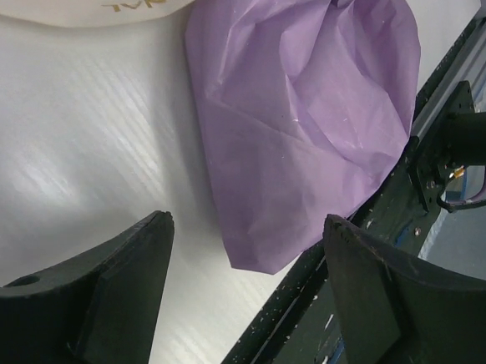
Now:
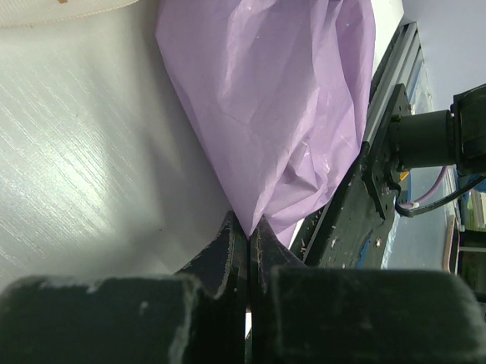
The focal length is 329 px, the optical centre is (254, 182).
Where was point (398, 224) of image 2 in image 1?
[445, 219]
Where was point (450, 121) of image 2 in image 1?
out of view
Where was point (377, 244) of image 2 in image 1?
[416, 233]
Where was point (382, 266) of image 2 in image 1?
[420, 255]
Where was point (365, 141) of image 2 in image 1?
[414, 136]
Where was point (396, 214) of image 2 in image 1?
[442, 209]
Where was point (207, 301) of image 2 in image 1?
on the gripper
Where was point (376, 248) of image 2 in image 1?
[414, 237]
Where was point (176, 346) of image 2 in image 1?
on the gripper
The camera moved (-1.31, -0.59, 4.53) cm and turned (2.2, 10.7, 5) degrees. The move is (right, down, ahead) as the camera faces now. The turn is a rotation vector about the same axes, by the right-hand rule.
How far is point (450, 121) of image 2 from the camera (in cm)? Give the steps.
In image 1: out of view, so can't triangulate
Estimated depth: about 34.3 cm
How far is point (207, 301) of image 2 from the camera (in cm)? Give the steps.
In image 1: it moves with the camera, so can't triangulate
Estimated depth: about 4.1 cm
